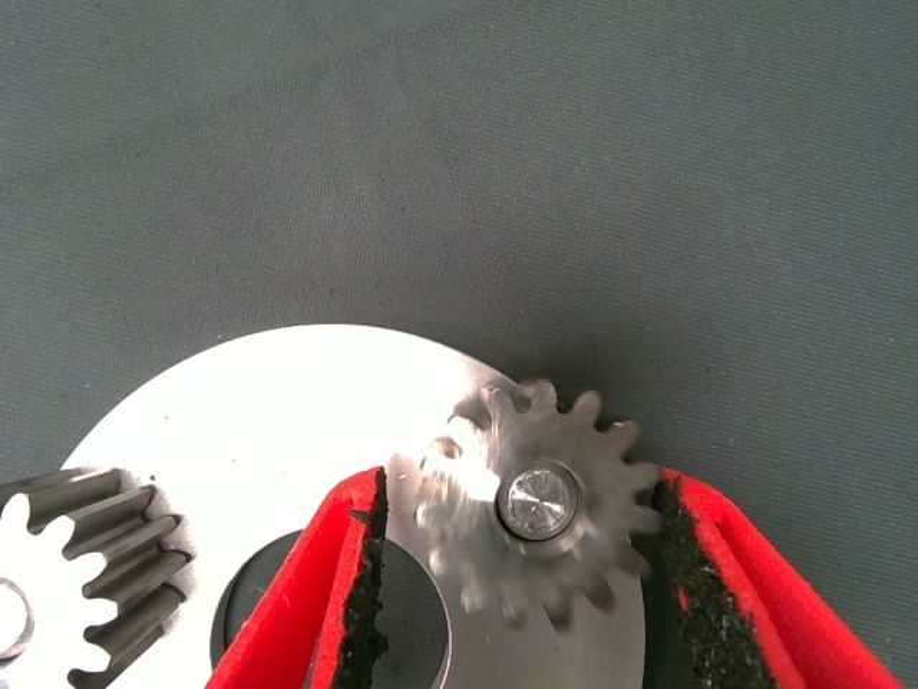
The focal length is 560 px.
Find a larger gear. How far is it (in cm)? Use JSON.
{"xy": [531, 513], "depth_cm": 8.9}
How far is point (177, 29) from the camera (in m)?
0.13
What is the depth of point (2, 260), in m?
0.13
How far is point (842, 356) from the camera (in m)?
0.14
